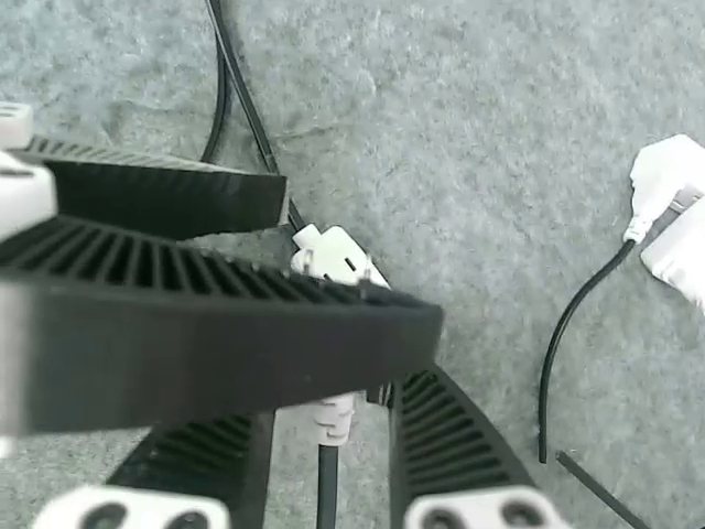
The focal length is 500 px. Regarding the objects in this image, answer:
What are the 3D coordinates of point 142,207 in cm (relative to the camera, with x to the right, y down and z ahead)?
(-5.9, -1.5, 13.3)

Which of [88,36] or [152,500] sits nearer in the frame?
[152,500]

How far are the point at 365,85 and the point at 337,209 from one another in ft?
0.211

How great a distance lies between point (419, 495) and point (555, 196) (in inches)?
8.57

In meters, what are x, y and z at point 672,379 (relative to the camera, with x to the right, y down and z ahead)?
(0.169, 0.062, 0.272)

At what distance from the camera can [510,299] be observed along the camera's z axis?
0.836 feet

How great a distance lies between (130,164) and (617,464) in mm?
269

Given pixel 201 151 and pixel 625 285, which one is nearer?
pixel 201 151

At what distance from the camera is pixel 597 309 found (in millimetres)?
265

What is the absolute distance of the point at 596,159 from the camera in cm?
27.0

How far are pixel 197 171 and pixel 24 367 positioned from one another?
95 mm

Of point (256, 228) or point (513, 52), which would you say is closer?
point (256, 228)

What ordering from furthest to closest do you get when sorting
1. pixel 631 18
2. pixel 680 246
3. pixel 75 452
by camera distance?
pixel 631 18, pixel 680 246, pixel 75 452

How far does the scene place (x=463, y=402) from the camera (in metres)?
0.103

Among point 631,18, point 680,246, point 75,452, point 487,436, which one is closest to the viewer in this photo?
point 487,436

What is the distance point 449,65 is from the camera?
0.843 ft

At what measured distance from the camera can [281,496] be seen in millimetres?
226

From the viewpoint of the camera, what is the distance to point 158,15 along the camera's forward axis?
231mm

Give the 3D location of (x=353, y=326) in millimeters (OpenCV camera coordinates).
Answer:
(-1, 9, 69)

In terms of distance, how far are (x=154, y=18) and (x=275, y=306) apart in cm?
22.3

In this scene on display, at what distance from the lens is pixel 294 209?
235 mm

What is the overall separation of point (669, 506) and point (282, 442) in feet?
0.692

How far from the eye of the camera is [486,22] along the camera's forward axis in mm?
263
